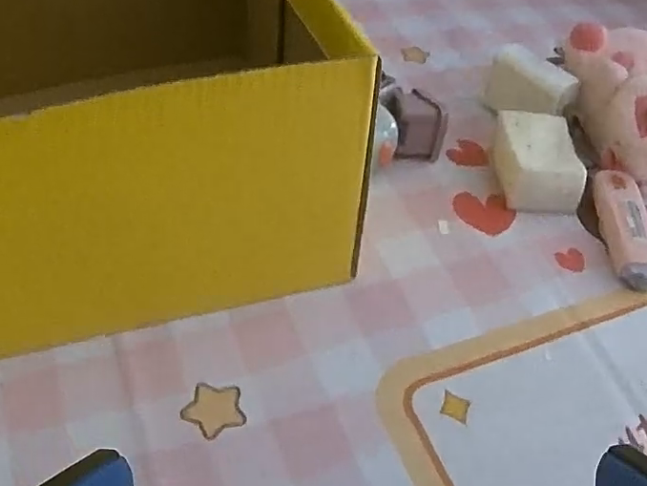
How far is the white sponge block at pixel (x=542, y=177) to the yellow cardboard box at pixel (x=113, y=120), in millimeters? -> 224 millimeters
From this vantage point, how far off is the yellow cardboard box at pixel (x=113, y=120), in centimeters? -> 21.9 centimeters
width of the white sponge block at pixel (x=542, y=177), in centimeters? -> 4.9 centimeters
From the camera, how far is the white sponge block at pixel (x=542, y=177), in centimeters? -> 36.0 centimeters
